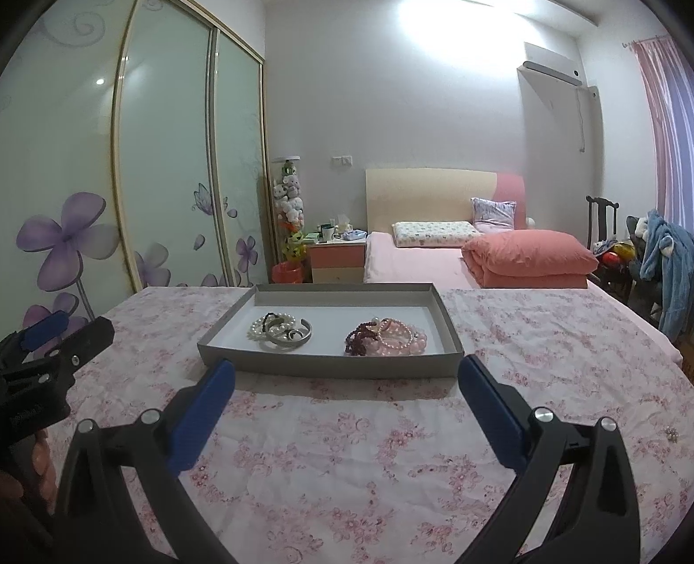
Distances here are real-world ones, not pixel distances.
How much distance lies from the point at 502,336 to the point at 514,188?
7.599 ft

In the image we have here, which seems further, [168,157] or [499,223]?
[499,223]

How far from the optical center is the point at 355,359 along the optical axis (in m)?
0.280

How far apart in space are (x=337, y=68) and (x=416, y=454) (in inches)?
105.79

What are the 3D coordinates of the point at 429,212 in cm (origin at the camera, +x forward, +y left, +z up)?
(220.4, -70.9, 59.5)

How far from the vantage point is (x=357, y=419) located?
9.44 inches

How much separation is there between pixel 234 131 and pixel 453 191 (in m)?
1.829

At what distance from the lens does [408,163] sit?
215.2 centimetres

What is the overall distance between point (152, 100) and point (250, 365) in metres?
1.388

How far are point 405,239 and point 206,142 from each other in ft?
4.936

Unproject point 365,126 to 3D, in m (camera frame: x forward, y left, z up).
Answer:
(2.078, -0.158, 1.348)

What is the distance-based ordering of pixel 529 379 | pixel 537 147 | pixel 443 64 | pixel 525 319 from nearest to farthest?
pixel 529 379, pixel 525 319, pixel 443 64, pixel 537 147

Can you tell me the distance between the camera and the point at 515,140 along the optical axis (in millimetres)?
1927

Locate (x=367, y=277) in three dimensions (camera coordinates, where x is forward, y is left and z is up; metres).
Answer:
(1.499, -0.111, 0.027)

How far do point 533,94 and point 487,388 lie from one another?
120.87 inches

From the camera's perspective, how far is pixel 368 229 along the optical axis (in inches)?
90.94

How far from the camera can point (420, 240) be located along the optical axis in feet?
6.155

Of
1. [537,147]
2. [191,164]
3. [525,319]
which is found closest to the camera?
[525,319]

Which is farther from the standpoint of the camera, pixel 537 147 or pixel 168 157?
pixel 537 147

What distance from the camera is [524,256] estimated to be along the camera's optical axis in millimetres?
1085

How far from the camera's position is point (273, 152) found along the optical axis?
2.223 m

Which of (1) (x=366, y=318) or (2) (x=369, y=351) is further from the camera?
(1) (x=366, y=318)

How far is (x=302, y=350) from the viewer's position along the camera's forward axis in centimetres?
35.2
